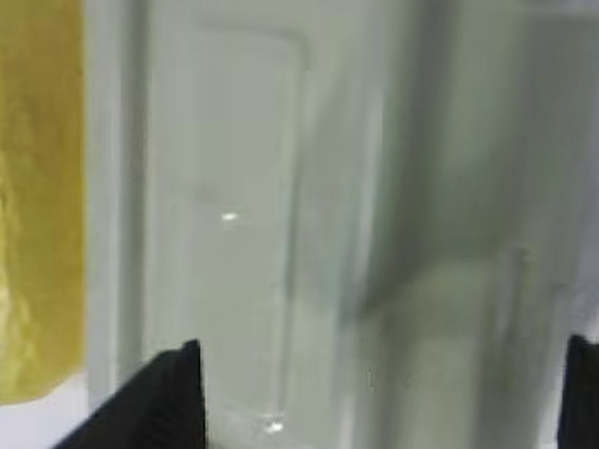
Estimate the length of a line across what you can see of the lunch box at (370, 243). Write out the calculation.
Physical size ≈ 10.6 cm
Opposite edges: (89, 243), (581, 243)
Size in pixels = 581 − 89 = 492 px
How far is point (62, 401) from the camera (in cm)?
31.1
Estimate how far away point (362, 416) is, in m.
0.137
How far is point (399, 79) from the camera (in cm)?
12.1
